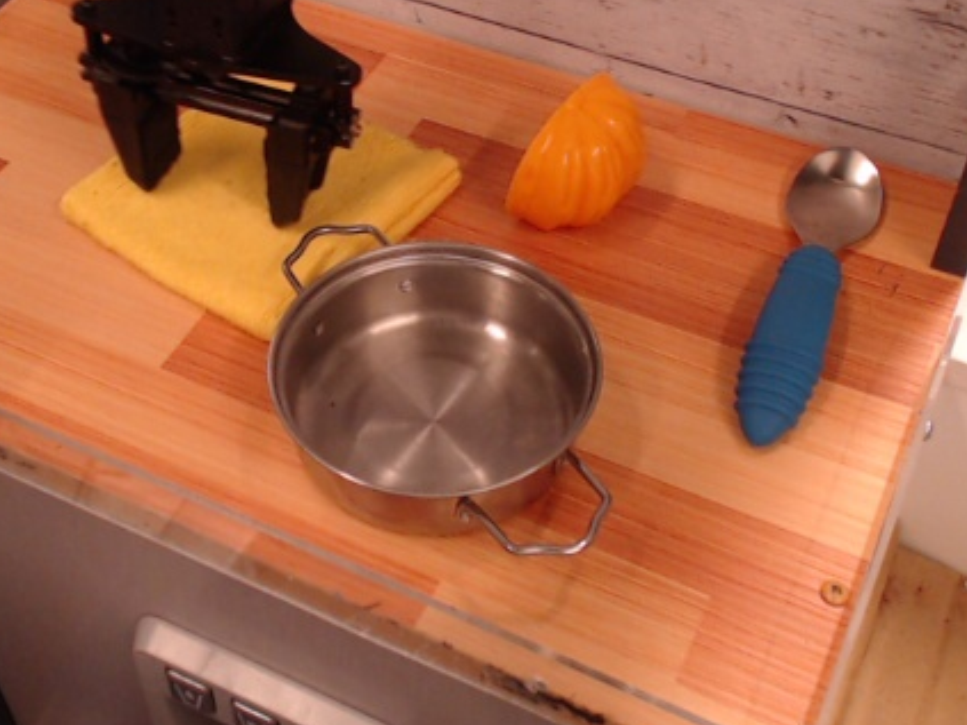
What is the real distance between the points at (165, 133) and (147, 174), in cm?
1.7
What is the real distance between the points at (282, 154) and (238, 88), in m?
0.028
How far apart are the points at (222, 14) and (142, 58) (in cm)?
5.5
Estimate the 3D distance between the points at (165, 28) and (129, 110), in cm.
4.0
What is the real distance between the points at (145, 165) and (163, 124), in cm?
1.7
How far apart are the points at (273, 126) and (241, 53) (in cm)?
2.6
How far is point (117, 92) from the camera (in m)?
0.474
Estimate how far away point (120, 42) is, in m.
0.474
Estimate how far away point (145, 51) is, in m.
0.483
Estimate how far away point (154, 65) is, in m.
0.477
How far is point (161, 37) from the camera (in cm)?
45.7
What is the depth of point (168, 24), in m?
0.449
